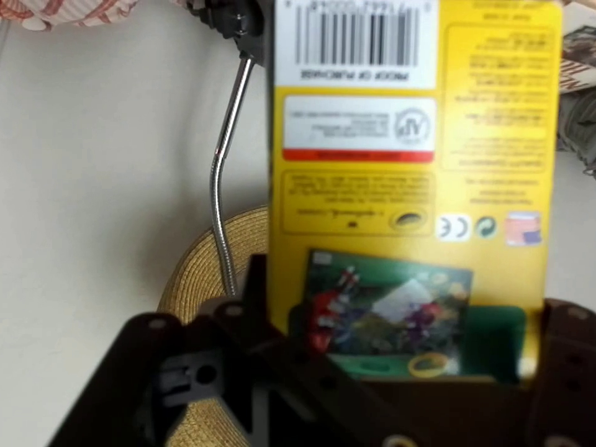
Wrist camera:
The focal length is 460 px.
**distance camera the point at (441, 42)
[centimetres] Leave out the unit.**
11.3

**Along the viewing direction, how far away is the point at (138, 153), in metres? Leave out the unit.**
0.502

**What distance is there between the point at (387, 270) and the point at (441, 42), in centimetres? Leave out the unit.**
5.8

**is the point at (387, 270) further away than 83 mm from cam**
Yes.

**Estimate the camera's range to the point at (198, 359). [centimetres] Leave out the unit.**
11.2

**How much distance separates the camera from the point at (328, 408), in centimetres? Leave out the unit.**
7.8

